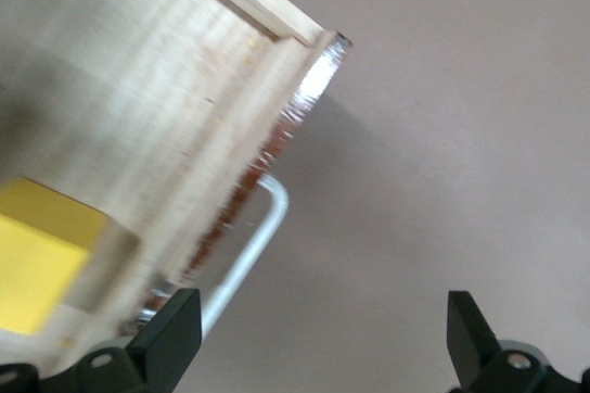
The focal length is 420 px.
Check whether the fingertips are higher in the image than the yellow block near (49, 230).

no

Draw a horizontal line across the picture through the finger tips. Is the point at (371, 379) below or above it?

below

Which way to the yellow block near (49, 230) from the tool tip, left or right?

left

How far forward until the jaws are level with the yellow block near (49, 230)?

36 mm

